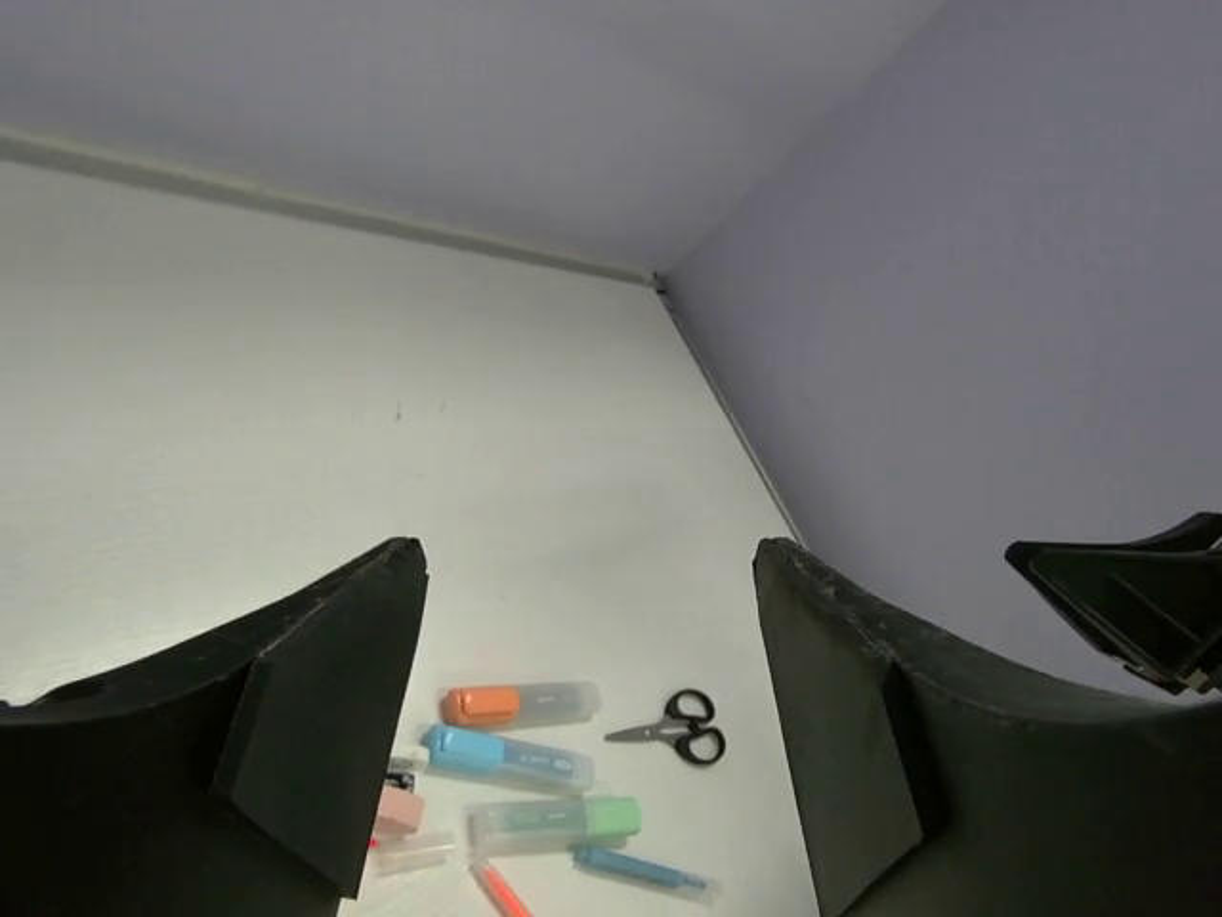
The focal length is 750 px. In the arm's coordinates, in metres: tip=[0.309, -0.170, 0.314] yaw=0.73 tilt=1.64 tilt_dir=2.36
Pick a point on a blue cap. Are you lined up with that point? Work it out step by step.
Blue cap: at (455, 749)
Spot straight below the gripper: (169, 890)
Offset right in the picture ≈ 0.116 m
Offset up in the picture ≈ 0.089 m
Picture right, in the arm's axes = (cos(yaw), sin(yaw)) = (cos(0.73), sin(0.73)) = (0.745, 0.667)
Picture up, in the arm's axes = (-sin(yaw), cos(yaw)) = (-0.667, 0.745)
Move = offset right · picture right + offset up · picture up = 0.116 · (0.745, 0.667) + 0.089 · (-0.667, 0.745) = (0.027, 0.144) m
Goal = tip + move = (0.309, -0.170) + (0.027, 0.144) = (0.336, -0.026) m
Distance to move = √(0.027² + 0.144²) = 0.147 m
Lined up (within 0.02 m)? 0.147 ≥ 0.02, so no
